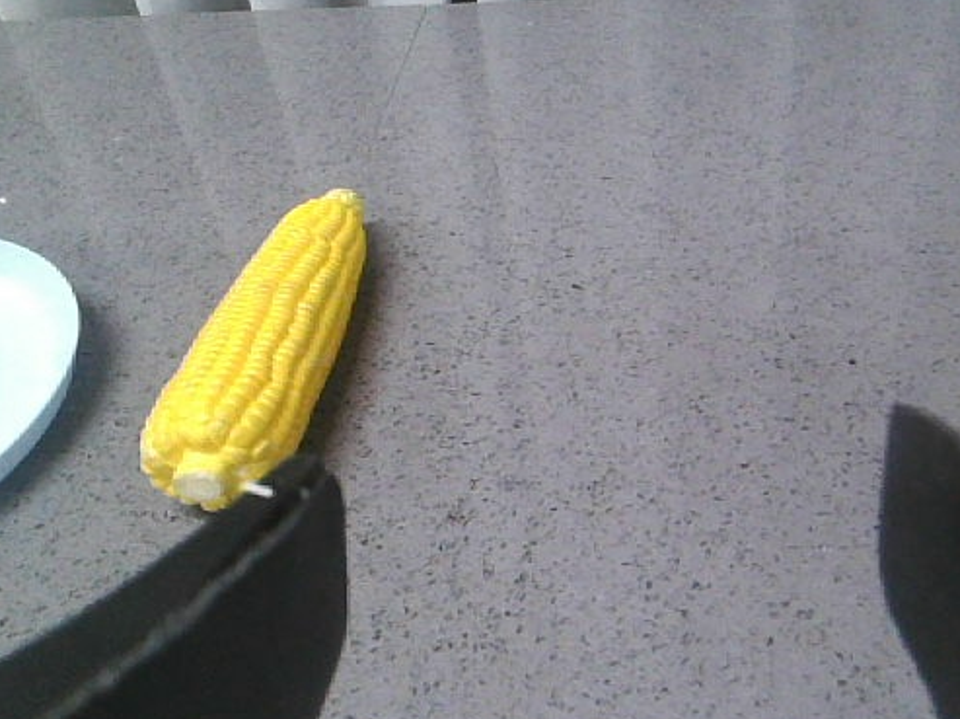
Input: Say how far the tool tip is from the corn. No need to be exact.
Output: ~0.24 metres.
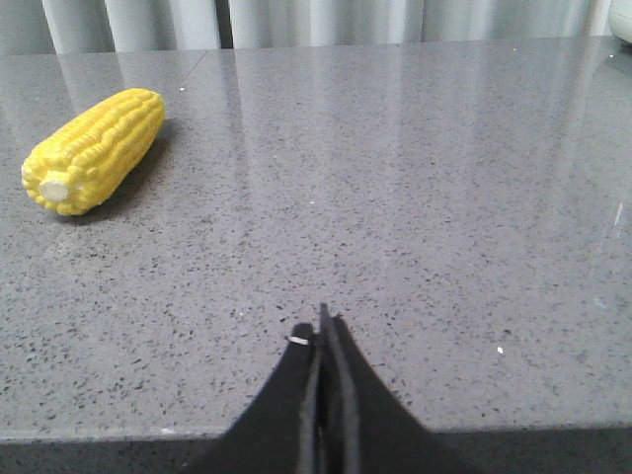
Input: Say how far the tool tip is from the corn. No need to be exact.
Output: ~0.22 metres.
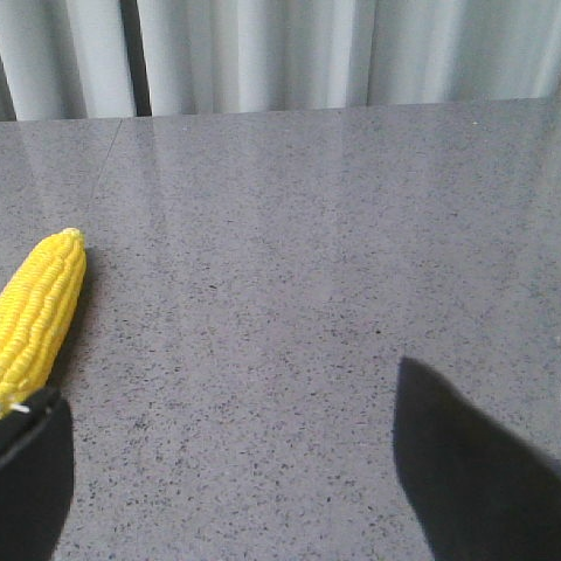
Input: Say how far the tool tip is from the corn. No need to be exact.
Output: ~0.23 metres.
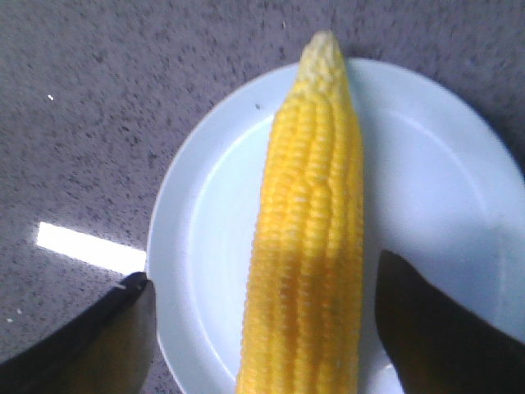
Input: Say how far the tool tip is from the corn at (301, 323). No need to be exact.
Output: ~0.04 metres.
